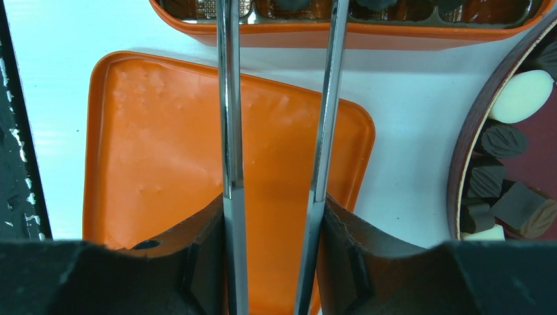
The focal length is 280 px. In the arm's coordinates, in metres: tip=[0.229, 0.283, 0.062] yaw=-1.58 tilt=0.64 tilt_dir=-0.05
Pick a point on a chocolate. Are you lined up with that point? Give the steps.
Chocolate: pixel (502, 144)
Going straight down, the gripper lands at: (272, 163)
Error right in the picture ≈ 0.148 m
Error up in the picture ≈ 0.017 m
Picture right, in the arm's axes = (cos(yaw), sin(yaw)) = (cos(-1.58), sin(-1.58)) = (-0.009, -1.000)
Picture up, in the arm's axes = (-sin(yaw), cos(yaw)) = (1.000, -0.009)
Move = error right × picture right + error up × picture up = 0.148 × (-0.009, -1.000) + 0.017 × (1.000, -0.009) = (0.016, -0.148) m
Target = tip + move = (0.229, 0.283) + (0.016, -0.148) = (0.245, 0.135) m
Distance to move = √(0.016² + (-0.148)²) = 0.149 m
Lined up (within 0.02 m)? 0.149 ≥ 0.02, so no
